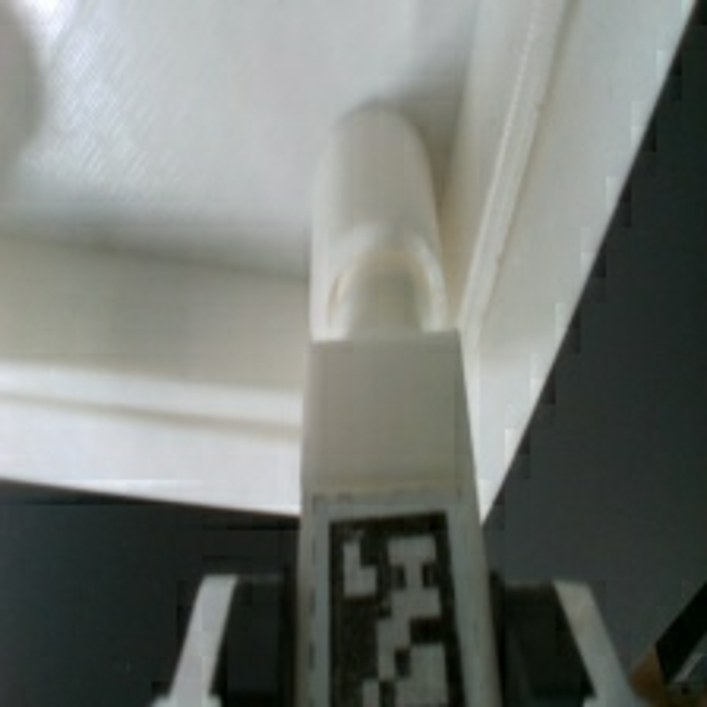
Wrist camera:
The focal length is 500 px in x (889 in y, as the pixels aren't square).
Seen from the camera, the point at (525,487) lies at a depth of 0.21 m.
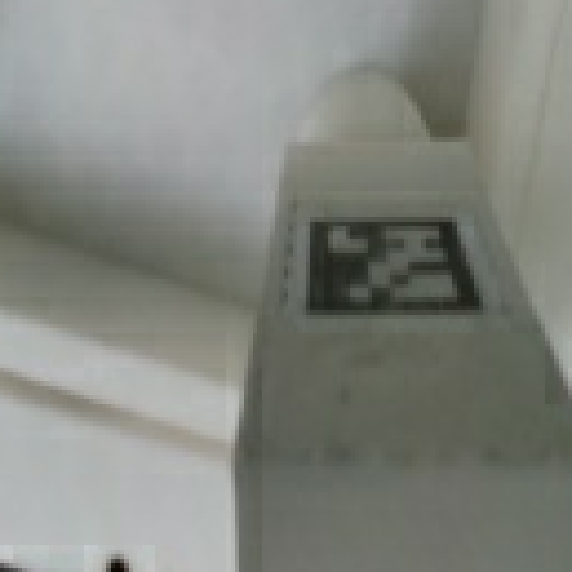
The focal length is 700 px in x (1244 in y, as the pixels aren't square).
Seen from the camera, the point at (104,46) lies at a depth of 0.15 m.
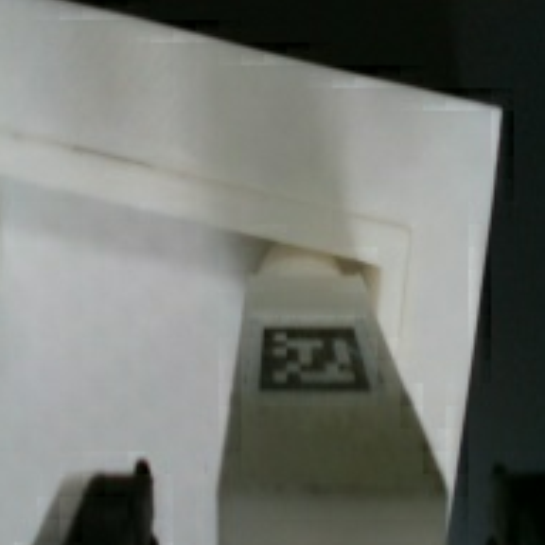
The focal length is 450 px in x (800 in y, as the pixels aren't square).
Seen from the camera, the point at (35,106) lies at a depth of 0.12 m.
